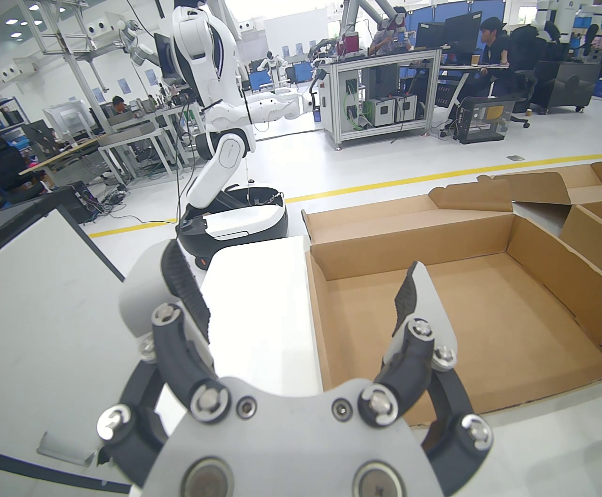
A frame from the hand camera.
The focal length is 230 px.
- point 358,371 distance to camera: 9.8 inches
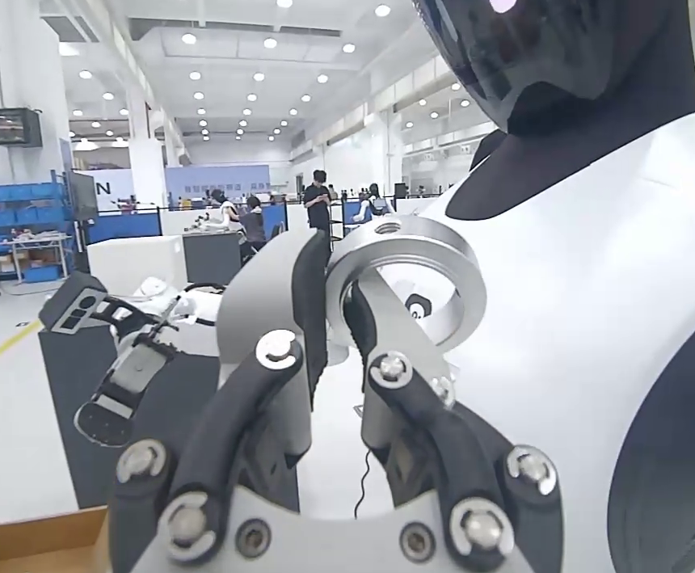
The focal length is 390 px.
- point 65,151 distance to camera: 202.9 inches
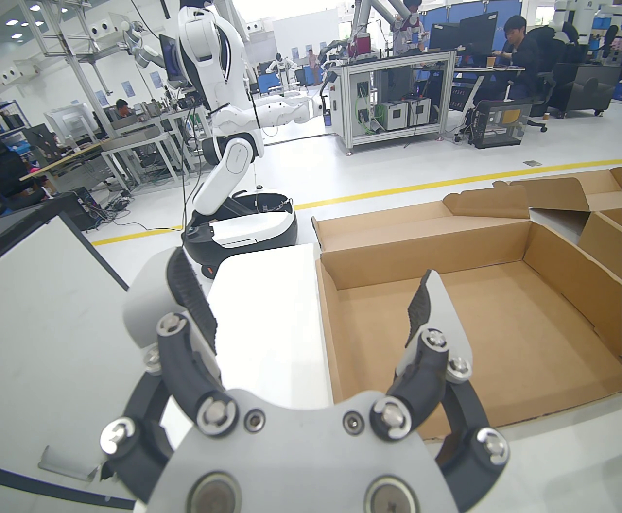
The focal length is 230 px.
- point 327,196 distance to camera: 83.8 inches
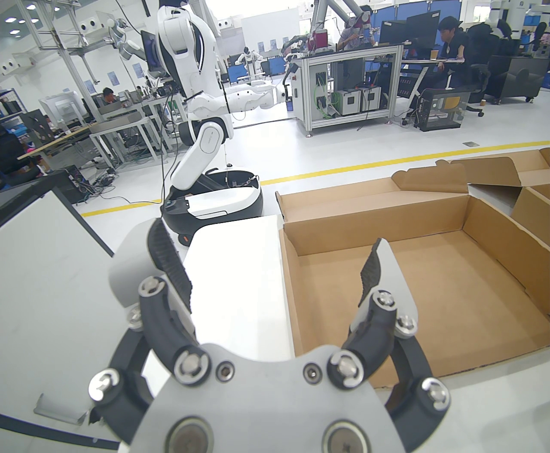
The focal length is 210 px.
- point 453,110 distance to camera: 91.0 inches
